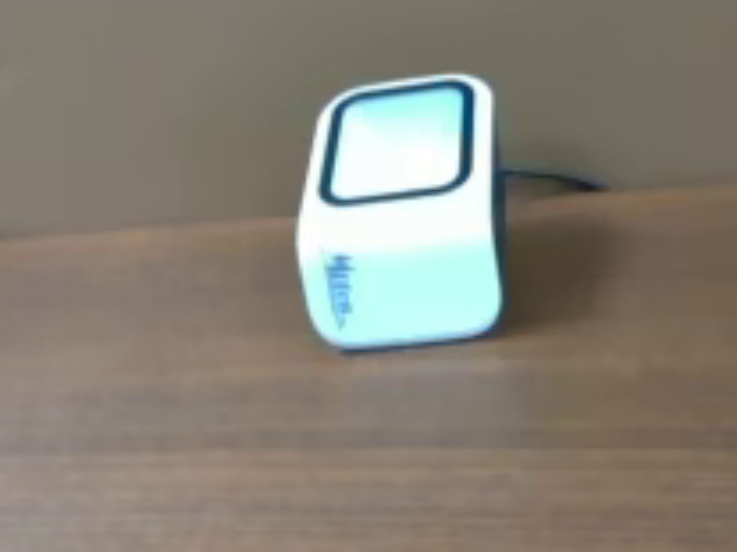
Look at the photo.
So how far away from us is the point at (275, 318) in this picture?

Somewhere near 58.0 centimeters.

Need to know the nearer one: the point at (243, 268) or the point at (418, 158).

The point at (418, 158) sits closer.

How far back from the lens is the point at (589, 122)?

I'd estimate 61.5 centimeters.

Need to know the nearer one: the point at (471, 518) or the point at (340, 318).

The point at (471, 518) is closest.

How far away does the point at (603, 5) sit from the point where this was shot?

The point at (603, 5) sits about 58.2 centimeters away.

Q: distance between the point at (275, 318) and the point at (603, 5)?

23.0 centimeters or so.

Between the point at (418, 158) and the point at (589, 122), how far is it?

Roughly 12.9 centimeters.

